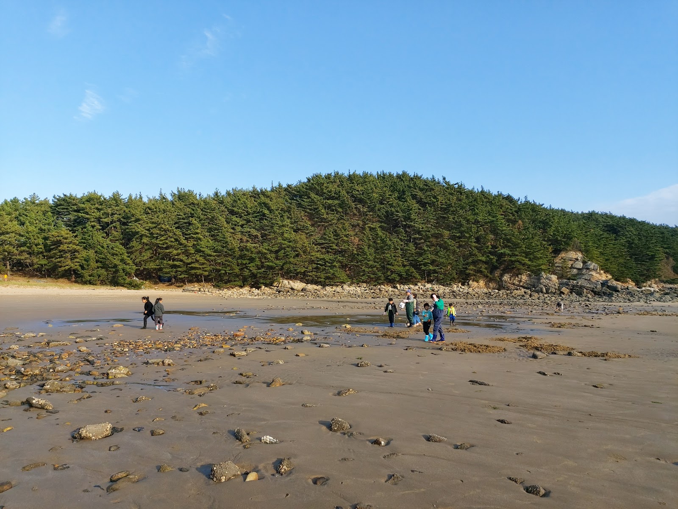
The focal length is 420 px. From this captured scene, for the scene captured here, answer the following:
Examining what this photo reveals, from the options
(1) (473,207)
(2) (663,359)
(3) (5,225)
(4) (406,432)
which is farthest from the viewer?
(1) (473,207)

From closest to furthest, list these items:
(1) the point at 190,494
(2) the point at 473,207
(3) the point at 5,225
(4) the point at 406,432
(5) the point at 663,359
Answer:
(1) the point at 190,494 → (4) the point at 406,432 → (5) the point at 663,359 → (3) the point at 5,225 → (2) the point at 473,207

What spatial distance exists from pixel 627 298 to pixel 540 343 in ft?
132

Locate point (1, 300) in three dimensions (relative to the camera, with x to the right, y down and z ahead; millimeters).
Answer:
(-23991, 3298, 29828)

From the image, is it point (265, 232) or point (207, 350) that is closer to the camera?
point (207, 350)

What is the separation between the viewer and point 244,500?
13.0ft

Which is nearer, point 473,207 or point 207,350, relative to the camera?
point 207,350

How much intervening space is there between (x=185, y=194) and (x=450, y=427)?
256ft

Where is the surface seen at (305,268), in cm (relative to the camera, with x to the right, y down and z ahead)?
(-462, 191, 5831)

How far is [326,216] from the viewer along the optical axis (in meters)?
70.2

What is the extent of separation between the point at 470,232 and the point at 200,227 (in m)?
40.2

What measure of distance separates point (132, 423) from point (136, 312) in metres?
22.8

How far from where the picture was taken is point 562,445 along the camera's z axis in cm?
521

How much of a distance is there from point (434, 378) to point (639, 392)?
12.0 ft

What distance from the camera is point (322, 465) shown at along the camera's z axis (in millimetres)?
4680

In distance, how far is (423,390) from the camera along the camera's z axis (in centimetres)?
782

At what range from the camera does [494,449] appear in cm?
505

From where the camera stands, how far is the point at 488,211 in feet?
225

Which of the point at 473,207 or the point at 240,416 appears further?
the point at 473,207

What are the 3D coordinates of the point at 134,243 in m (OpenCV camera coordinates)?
(-28.27, -1.55, 57.91)

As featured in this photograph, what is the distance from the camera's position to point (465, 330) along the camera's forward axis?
731 inches

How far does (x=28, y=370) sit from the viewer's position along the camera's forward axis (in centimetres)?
906

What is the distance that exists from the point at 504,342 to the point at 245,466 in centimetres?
1179
